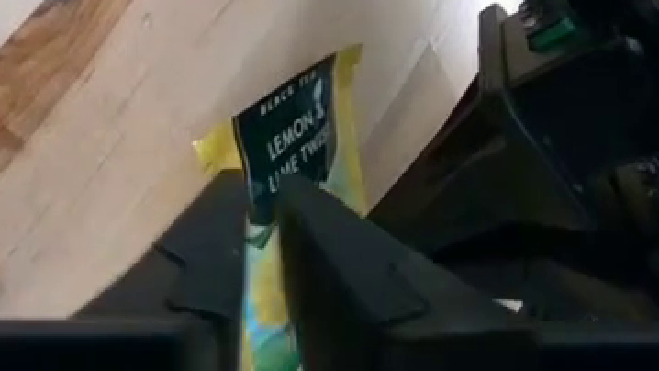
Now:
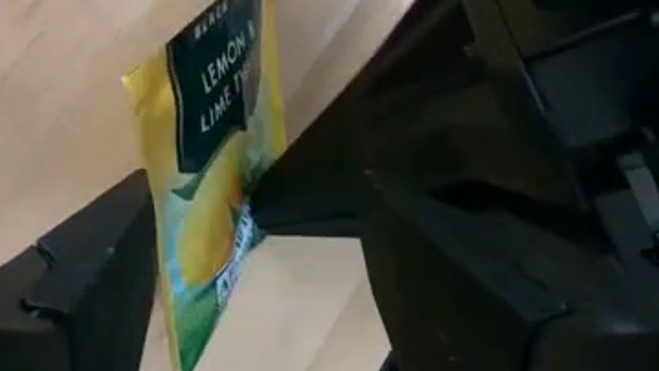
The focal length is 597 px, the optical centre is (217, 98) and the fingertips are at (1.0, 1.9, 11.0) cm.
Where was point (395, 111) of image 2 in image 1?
[449, 171]
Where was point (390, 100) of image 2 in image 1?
[445, 162]
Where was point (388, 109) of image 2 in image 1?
[444, 170]
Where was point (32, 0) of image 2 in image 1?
[122, 100]
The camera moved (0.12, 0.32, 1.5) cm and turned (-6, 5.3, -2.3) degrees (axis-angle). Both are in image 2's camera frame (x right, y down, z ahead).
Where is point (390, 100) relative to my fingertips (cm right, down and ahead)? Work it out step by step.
In image 1: (445, 162)
Lens distortion: small
Without the rotation = (445, 162) rotated by (6, -5.3, 2.3) degrees = (381, 106)
Parallax in x = 381 - 390 = -9 px, too small to triangulate
Depth: about 10.8 cm
Right of the camera = (x - centre x) * depth / focal length = (390 - 217) * 10.8 / 597 = 3.1 cm
Down from the camera = (y - centre y) * depth / focal length = (100 - 98) * 10.8 / 597 = 0.0 cm
Offset = (right, down, depth) - fingertips = (3.1, 0.0, 10.8) - (1.0, 1.9, 11.0) = (2.1, -1.9, -0.2) cm
Would closing now pinch that exact spot? no
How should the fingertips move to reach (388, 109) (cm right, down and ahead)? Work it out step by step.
In image 1: (444, 170)
Lens distortion: small
Without the rotation = (444, 170) rotated by (6, -5.3, 2.3) degrees = (380, 114)
Parallax in x = 380 - 388 = -8 px, too small to triangulate
Depth: about 10.7 cm
Right of the camera = (x - centre x) * depth / focal length = (388 - 217) * 10.7 / 597 = 3.1 cm
Down from the camera = (y - centre y) * depth / focal length = (109 - 98) * 10.7 / 597 = 0.2 cm
Offset = (right, down, depth) - fingertips = (3.1, 0.2, 10.7) - (1.0, 1.9, 11.0) = (2.1, -1.7, -0.3) cm
Would closing now pinch that exact spot? maybe
